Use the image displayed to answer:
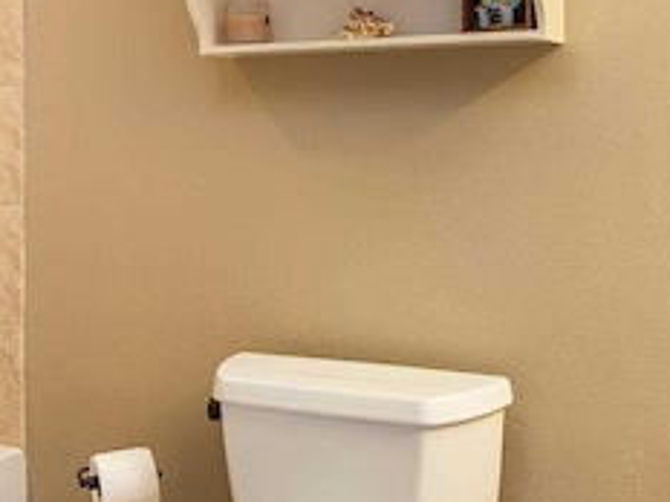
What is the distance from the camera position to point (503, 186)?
2045 mm

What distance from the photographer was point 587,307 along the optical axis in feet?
6.59

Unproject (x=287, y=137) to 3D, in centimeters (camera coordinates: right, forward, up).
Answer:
(-9, 222, 22)

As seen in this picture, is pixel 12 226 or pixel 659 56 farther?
pixel 12 226

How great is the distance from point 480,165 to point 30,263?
1.05 m

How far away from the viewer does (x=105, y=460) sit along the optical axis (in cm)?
215

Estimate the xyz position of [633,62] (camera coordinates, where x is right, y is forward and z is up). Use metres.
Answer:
(0.49, 1.94, 0.31)

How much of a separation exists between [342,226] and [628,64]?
59 centimetres

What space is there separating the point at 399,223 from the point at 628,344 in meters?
0.45

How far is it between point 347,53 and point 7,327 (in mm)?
1005

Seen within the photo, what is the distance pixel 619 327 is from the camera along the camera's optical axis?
78.4 inches

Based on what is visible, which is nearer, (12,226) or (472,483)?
(472,483)

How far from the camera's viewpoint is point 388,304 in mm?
2160

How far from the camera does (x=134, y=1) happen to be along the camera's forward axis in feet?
7.71

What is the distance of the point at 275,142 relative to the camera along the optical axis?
2.23 meters

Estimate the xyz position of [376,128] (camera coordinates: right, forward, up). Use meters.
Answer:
(0.07, 2.13, 0.23)

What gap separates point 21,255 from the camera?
2523 mm

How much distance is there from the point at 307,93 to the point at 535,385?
673 mm

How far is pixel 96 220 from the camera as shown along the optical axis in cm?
244

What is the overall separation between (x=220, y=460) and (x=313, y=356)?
1.01 feet
